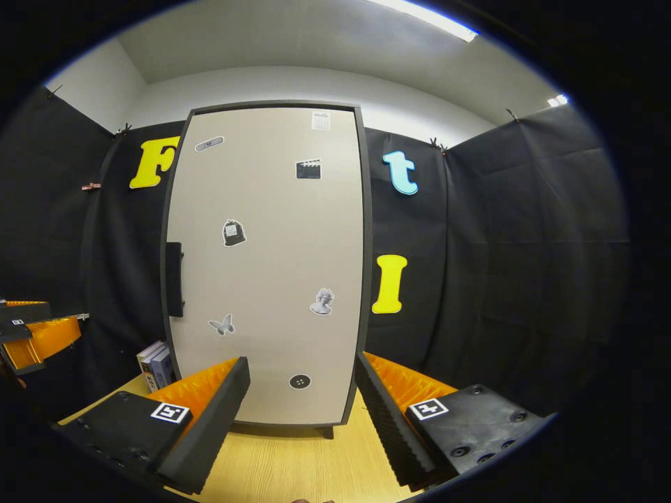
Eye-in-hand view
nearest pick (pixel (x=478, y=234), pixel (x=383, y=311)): pixel (x=478, y=234)
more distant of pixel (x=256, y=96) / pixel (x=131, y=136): pixel (x=256, y=96)
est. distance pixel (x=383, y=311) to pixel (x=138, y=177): 50.9 inches
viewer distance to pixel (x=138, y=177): 25.2 inches
